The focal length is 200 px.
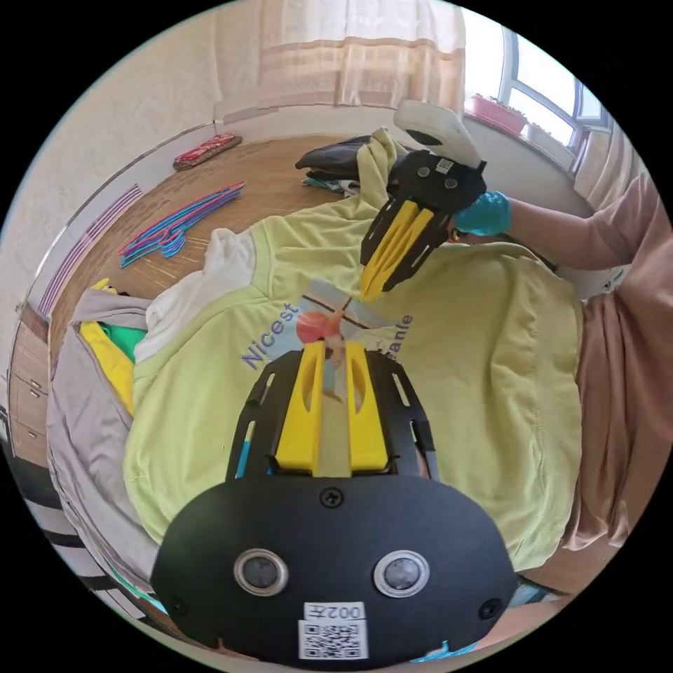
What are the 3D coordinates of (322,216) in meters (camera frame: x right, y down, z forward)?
(-0.035, -0.237, 0.331)

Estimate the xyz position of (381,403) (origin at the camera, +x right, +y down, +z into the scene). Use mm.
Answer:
(18, 26, 81)

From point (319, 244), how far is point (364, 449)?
315 mm

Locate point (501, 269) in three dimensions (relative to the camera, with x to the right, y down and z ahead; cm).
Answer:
(23.3, -10.5, 21.8)

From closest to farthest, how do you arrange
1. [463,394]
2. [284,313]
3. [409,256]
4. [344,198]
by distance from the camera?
[409,256] < [463,394] < [284,313] < [344,198]

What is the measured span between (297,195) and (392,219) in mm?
432

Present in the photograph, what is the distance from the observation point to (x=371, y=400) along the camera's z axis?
0.083 m

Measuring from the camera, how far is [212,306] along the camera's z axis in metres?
0.199

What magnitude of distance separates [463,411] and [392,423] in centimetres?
15.7

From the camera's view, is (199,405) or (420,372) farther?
(420,372)

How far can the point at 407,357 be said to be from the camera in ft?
0.756

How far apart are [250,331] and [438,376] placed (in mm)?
218

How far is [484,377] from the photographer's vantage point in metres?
0.192

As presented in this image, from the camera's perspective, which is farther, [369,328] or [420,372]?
[369,328]

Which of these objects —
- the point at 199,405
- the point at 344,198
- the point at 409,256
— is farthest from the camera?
the point at 344,198

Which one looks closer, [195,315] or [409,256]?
[409,256]

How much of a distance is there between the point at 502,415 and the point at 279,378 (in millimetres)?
220

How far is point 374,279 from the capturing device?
0.155 metres

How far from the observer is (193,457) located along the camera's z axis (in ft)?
0.441

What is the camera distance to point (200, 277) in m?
0.227

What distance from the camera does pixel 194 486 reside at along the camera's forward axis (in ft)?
0.400

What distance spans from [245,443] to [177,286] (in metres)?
0.293

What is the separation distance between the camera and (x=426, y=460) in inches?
2.36
